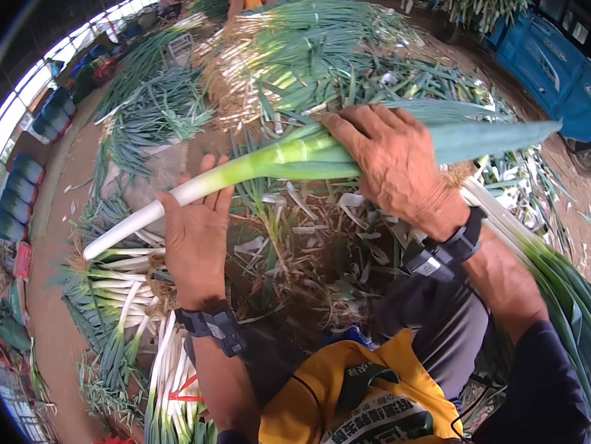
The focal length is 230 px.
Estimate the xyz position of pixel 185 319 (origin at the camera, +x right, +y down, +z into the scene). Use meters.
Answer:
(-0.142, 0.122, 0.254)

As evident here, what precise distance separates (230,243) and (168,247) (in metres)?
0.72

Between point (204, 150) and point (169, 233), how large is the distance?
3.460 ft

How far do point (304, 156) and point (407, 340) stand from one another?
1.433 feet

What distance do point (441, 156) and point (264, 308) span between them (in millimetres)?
747

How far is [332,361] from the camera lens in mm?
433

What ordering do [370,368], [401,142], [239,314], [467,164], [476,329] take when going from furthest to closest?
[239,314]
[467,164]
[370,368]
[476,329]
[401,142]

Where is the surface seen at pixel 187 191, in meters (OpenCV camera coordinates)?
(-0.127, -0.035, 0.252)

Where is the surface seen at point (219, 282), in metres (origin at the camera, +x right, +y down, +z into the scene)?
(-0.094, 0.073, 0.269)

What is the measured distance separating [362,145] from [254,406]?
0.39 meters

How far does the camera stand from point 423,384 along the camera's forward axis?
0.31m

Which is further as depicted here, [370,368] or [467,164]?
[467,164]

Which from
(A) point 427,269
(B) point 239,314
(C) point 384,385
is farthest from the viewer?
(B) point 239,314

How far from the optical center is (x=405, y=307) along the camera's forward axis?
55.8cm

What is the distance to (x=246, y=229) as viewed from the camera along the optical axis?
95.0cm

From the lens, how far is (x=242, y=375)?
0.27 meters

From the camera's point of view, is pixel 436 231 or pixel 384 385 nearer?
pixel 436 231

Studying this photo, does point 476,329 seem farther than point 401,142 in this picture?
Yes

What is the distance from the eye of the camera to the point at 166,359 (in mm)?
527

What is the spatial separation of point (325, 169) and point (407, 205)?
0.09 metres

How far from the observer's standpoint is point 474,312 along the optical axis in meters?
0.31

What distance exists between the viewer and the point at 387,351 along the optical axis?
0.45 m

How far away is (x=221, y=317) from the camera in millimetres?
223
